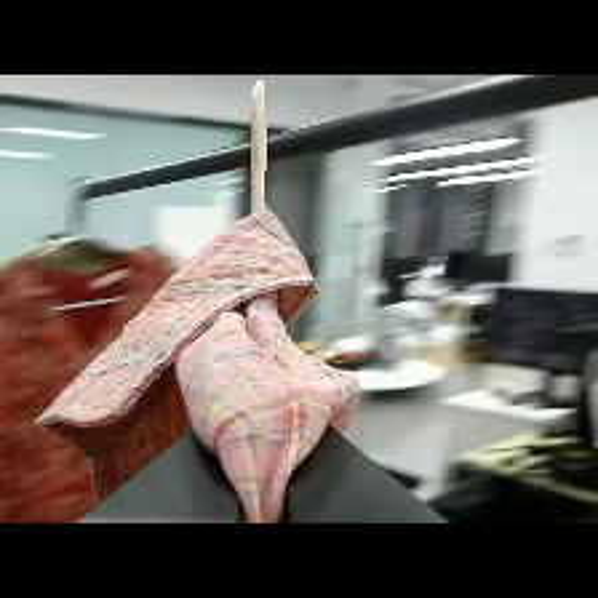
The z-distance from the camera to the surface at column 361, row 492 is 16.1 cm.
